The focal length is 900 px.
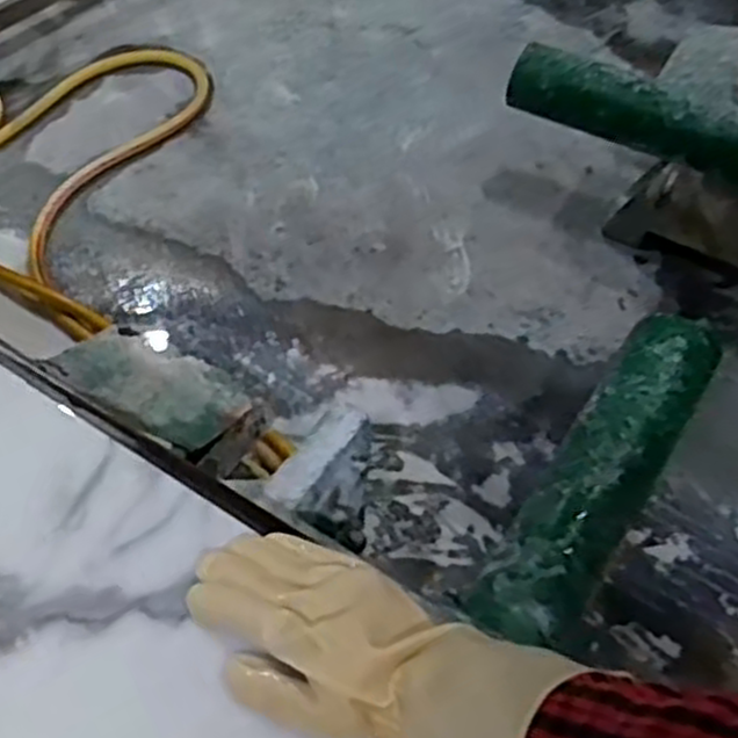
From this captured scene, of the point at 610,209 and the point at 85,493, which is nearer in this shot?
the point at 85,493

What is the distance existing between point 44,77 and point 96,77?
5.22 inches

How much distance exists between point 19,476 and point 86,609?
4.81 inches

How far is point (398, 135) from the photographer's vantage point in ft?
6.781

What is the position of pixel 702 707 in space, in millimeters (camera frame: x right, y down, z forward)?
(135, 138, 390)

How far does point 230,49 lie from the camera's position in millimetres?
2267

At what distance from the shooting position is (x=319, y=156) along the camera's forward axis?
2.069 meters

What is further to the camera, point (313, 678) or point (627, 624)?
point (627, 624)

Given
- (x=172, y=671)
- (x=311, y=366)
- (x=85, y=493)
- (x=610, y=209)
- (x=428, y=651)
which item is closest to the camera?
(x=428, y=651)

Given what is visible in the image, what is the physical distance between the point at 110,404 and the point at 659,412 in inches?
26.73

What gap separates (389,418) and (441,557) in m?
0.316

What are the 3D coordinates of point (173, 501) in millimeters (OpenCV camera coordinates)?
(-147, 99, 662)

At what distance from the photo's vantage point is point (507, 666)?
0.501 m

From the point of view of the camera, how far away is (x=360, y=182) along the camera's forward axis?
78.82 inches

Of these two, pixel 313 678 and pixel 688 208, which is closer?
pixel 313 678

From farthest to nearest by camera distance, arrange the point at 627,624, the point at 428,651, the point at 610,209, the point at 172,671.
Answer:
1. the point at 610,209
2. the point at 627,624
3. the point at 172,671
4. the point at 428,651

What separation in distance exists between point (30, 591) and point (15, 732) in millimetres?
95

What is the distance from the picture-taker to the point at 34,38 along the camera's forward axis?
2210 mm

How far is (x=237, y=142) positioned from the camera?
81.29 inches

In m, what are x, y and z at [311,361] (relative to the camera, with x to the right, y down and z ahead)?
(-0.114, -0.015, 1.707)

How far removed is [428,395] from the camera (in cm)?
167.4

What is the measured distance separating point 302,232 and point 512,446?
0.639m

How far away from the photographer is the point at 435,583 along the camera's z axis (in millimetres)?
1442
